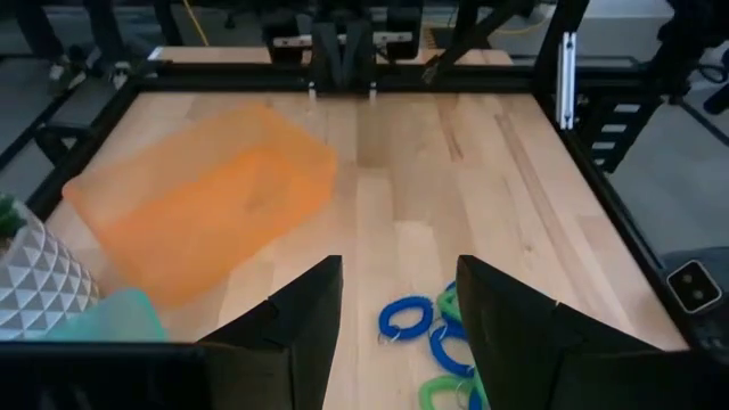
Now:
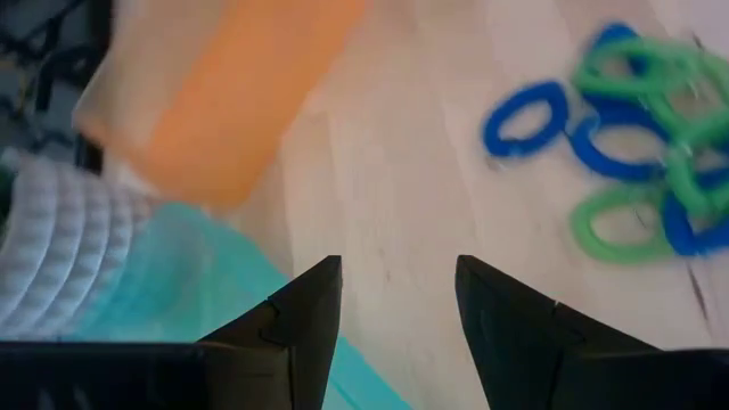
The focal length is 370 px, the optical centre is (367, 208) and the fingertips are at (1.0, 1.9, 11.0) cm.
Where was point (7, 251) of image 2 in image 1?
out of view
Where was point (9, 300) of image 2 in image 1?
out of view
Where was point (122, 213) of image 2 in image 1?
[73, 281]
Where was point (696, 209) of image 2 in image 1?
[486, 403]
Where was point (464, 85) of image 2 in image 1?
[375, 281]
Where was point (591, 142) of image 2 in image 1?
[441, 344]
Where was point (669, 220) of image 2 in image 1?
[471, 406]
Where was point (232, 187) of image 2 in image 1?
[176, 292]
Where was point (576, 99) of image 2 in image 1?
[437, 312]
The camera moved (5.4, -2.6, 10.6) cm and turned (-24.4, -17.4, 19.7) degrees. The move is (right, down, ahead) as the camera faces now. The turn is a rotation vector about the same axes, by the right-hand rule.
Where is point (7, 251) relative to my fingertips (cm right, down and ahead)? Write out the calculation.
Match in image 1: out of view, so can't triangulate
Depth by eye ≈ 21.9 cm
Right of the camera ≈ -21.6 cm
Down from the camera ≈ 2.5 cm
Offset = (right, down, depth) − fingertips = (-21.6, 2.5, 21.9) − (1.0, 1.9, 11.0) = (-22.6, 0.6, 10.9) cm
Between the fingers? no
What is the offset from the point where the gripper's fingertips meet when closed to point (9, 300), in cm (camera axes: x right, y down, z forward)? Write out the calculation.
Match in image 1: out of view, so can't triangulate
Depth by eye ≈ 22.7 cm
Right of the camera ≈ -22.2 cm
Down from the camera ≈ 5.7 cm
Offset = (right, down, depth) − fingertips = (-22.2, 5.7, 22.7) − (1.0, 1.9, 11.0) = (-23.2, 3.8, 11.7) cm
Between the fingers? no
